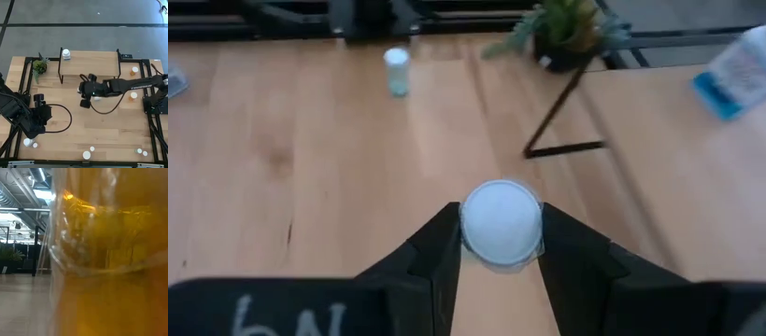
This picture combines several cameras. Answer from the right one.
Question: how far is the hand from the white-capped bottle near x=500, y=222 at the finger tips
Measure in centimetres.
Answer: 1.8

